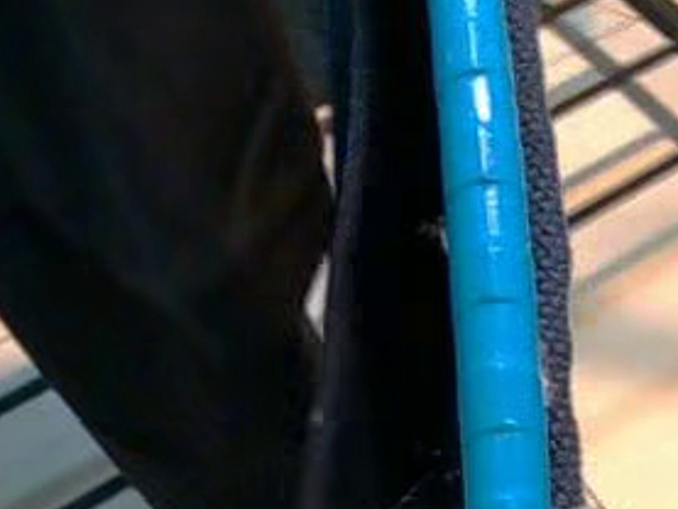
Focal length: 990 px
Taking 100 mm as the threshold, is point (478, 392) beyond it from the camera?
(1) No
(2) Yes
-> 1
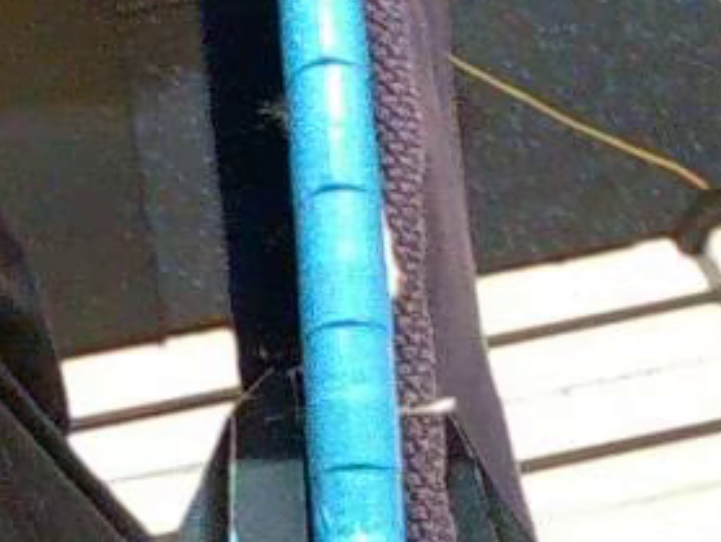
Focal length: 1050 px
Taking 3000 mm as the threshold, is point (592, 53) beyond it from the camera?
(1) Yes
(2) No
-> 2
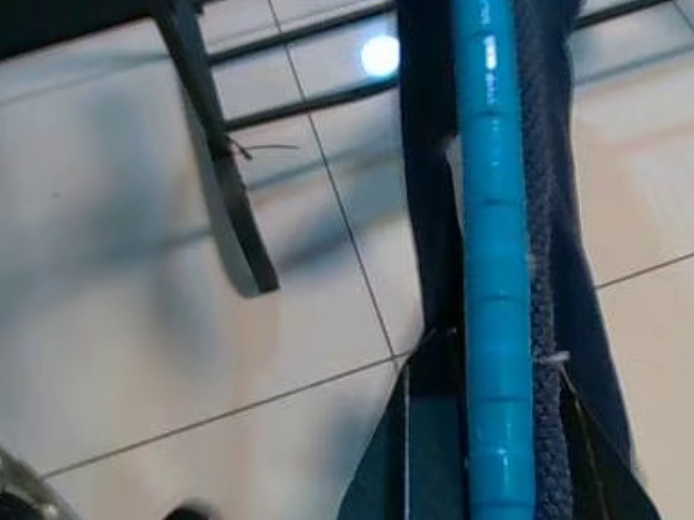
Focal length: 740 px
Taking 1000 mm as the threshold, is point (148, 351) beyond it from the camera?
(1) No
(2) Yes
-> 1
